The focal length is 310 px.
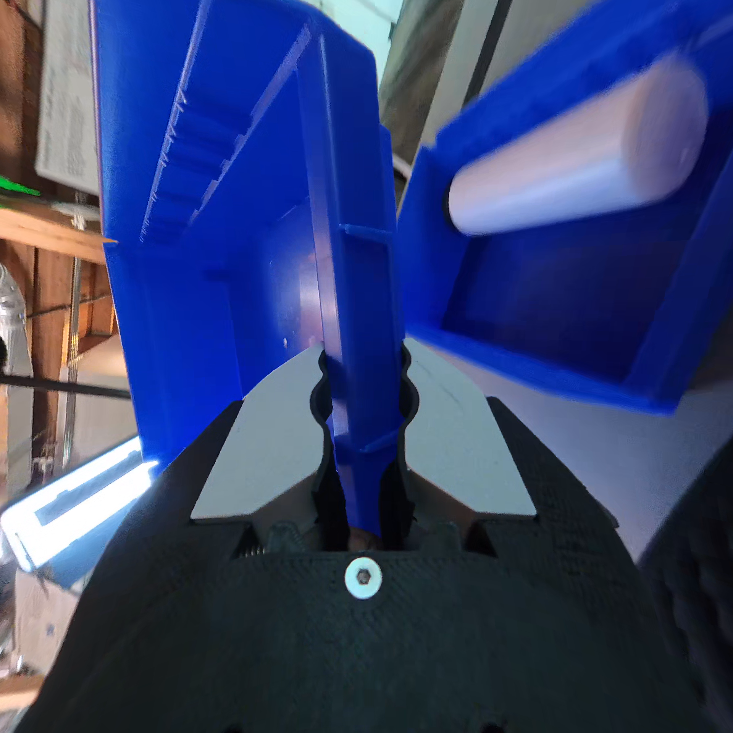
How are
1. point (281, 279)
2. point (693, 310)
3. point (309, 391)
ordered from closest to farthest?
point (309, 391) → point (693, 310) → point (281, 279)

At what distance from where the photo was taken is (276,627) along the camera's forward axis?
4.4 centimetres

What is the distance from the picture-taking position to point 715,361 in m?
0.175

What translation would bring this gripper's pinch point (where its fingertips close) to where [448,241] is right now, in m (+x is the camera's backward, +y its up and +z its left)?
(-0.253, 0.151, -0.106)

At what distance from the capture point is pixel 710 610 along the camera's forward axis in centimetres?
14.5

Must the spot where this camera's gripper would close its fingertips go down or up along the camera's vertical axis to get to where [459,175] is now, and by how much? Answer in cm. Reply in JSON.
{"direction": "up", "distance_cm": 19.1}

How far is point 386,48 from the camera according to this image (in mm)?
3886

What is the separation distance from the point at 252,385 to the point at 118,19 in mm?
258

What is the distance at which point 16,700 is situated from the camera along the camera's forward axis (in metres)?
3.220

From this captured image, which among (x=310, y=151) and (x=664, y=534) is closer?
(x=310, y=151)

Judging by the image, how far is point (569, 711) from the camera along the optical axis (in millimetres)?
37

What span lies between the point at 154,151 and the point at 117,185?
5.4 centimetres

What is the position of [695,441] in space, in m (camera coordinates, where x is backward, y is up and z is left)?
(-0.175, -0.043, -0.187)

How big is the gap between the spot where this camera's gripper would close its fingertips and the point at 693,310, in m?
0.159

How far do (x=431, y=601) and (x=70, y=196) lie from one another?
583.7 cm

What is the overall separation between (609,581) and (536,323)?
0.274m

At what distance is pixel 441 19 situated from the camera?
8.266 feet

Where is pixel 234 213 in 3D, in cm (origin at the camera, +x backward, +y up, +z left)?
(-22.7, 11.3, 9.7)

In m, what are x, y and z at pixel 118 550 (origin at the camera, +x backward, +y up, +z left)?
(-0.057, -0.034, 0.046)

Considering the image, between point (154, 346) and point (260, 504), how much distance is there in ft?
0.977

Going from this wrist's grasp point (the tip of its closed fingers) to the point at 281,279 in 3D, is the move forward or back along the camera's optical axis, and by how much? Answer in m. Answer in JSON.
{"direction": "forward", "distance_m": 0.096}

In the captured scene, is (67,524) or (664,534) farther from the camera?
(67,524)

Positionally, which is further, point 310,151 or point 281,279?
point 281,279

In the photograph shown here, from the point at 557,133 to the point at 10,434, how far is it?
4159 millimetres

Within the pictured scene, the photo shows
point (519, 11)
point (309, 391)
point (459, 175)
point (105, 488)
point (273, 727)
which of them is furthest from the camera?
point (105, 488)

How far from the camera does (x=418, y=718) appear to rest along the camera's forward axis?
1.45 inches

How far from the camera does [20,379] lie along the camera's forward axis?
124.5 cm
